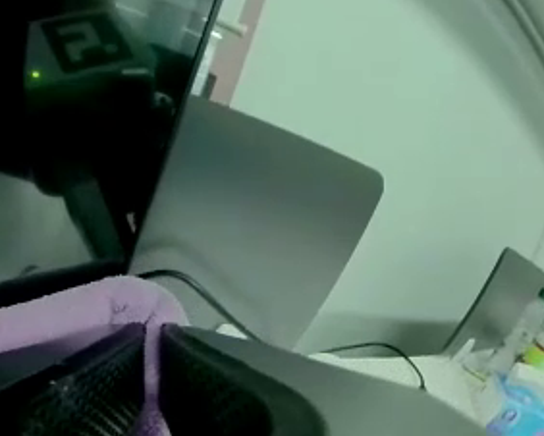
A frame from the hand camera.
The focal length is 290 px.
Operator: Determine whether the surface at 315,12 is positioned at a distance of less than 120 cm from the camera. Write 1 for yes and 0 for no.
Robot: 1
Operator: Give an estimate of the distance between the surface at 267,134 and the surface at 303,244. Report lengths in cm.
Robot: 10.6 cm
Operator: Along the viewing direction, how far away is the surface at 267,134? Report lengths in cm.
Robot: 21.7 cm
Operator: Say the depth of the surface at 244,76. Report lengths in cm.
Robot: 48.9 cm
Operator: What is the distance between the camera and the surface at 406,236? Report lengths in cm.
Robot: 81.5 cm
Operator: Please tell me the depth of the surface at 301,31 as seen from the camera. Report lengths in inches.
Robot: 20.1 in
